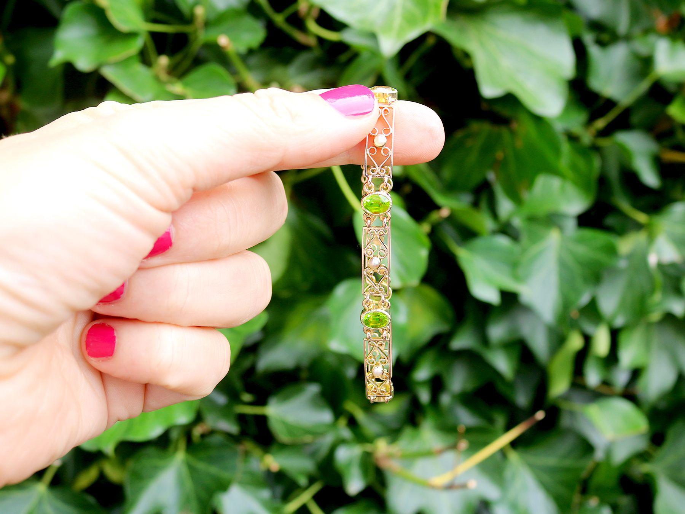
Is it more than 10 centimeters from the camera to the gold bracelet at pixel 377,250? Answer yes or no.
Yes
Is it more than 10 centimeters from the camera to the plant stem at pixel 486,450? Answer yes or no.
Yes
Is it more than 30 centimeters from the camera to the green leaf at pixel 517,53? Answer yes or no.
No
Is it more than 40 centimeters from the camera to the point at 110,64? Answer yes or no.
No
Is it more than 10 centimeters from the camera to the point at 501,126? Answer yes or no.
Yes
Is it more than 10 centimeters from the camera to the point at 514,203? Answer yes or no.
Yes
